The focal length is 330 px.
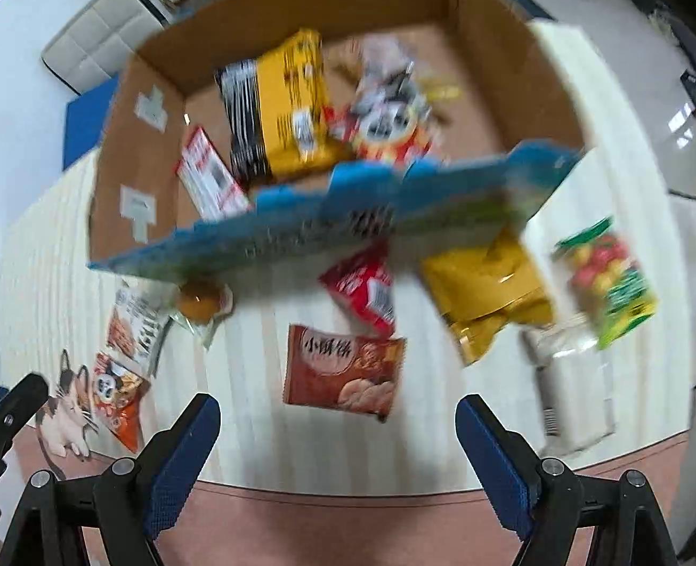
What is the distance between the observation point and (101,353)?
0.319 meters

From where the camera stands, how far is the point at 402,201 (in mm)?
182

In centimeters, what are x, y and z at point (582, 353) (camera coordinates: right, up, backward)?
(16.6, -4.5, -18.5)

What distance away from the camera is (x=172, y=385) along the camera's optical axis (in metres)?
0.287

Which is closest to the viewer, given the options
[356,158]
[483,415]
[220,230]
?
[483,415]

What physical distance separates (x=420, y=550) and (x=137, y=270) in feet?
1.118

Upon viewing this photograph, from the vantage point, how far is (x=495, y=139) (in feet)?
0.794

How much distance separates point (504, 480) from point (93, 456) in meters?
0.502

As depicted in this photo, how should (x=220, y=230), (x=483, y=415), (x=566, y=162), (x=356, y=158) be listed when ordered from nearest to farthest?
(x=483, y=415)
(x=566, y=162)
(x=220, y=230)
(x=356, y=158)

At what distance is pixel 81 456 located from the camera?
31.6 cm

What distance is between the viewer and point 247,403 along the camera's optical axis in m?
0.266

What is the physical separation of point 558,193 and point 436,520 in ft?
0.963

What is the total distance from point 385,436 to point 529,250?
0.610ft

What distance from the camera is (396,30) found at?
0.911 feet

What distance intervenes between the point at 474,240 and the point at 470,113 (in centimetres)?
11.7

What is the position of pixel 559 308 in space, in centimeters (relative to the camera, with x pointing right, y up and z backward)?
(16.6, -1.7, -22.1)

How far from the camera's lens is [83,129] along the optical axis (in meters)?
0.663

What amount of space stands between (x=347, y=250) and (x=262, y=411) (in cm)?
15.4

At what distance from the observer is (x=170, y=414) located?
0.284 meters

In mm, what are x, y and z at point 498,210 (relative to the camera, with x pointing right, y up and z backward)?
(105, 52, -212)

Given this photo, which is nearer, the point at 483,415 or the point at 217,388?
the point at 483,415

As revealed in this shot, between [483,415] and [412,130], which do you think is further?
[412,130]
